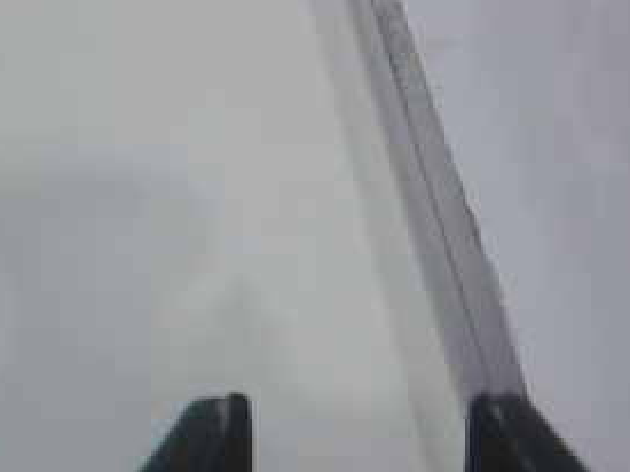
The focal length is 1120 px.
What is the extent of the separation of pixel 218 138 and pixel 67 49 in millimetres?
81

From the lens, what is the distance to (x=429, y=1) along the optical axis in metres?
0.453

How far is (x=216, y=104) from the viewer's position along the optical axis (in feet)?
1.419

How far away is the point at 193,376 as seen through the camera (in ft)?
1.190

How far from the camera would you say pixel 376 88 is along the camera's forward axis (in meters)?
0.431

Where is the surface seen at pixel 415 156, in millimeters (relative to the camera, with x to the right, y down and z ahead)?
(37, -29, 407)

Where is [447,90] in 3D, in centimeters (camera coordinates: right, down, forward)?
(5.1, -5.5, 42.3)

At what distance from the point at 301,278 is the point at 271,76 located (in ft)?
0.315

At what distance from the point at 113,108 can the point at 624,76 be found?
0.642 ft

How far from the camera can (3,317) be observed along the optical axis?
37.9 cm

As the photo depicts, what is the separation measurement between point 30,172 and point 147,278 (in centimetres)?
6.8

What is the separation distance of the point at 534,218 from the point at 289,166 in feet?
0.300

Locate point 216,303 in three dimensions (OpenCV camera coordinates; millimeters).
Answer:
(-33, 23, 379)

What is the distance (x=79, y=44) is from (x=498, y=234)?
7.49 inches

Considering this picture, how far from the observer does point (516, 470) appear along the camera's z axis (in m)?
0.099

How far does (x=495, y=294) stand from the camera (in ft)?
1.216

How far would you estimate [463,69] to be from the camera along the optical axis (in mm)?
429

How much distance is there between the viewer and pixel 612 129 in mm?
408
